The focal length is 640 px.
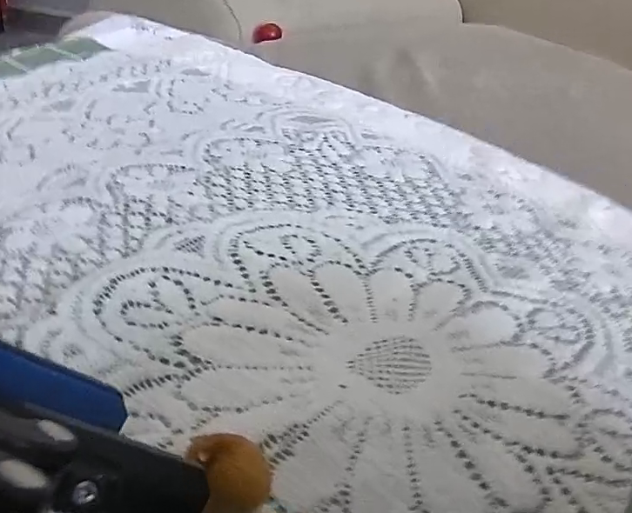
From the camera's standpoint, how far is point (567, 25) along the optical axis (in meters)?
1.072

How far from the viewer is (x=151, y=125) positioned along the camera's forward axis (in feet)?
1.408

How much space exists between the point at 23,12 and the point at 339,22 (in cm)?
210.5

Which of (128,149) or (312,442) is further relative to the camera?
(128,149)

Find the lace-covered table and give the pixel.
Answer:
[319, 263]

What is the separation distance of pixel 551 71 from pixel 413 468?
65.3cm

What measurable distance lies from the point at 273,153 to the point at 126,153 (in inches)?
3.54

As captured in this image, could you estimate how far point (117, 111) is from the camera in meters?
0.450

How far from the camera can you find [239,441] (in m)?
0.174

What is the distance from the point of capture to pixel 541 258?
1.109 feet

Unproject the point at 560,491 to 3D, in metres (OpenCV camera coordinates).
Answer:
(0.083, 0.076, 0.199)

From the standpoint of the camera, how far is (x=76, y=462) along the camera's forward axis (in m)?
0.109

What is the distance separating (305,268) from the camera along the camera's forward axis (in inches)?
11.61

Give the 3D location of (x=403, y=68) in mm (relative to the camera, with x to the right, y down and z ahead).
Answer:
(88, -195, 647)

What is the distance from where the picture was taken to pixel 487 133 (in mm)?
524

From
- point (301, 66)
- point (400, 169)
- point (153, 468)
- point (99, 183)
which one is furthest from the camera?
point (301, 66)

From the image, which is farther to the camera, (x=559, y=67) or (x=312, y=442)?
(x=559, y=67)

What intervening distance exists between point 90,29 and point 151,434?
61.8cm
